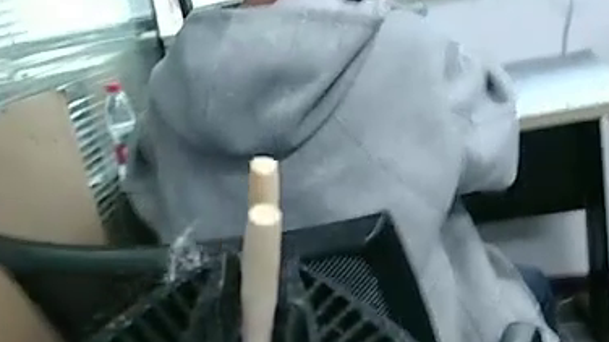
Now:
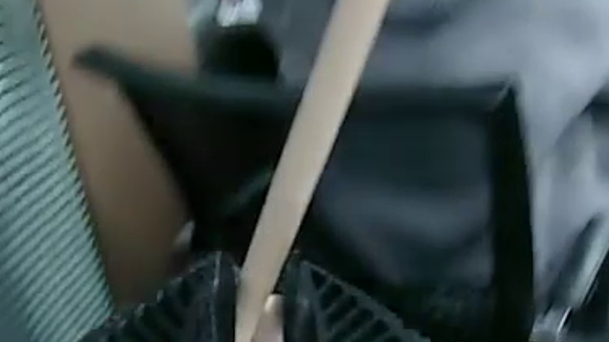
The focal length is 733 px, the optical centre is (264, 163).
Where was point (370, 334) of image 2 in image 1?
on the gripper
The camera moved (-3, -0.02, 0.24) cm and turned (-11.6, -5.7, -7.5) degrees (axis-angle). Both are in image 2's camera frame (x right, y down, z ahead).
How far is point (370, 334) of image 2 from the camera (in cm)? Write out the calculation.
Match in image 1: it moves with the camera, so can't triangulate
Depth by eye ~ 10.8 cm
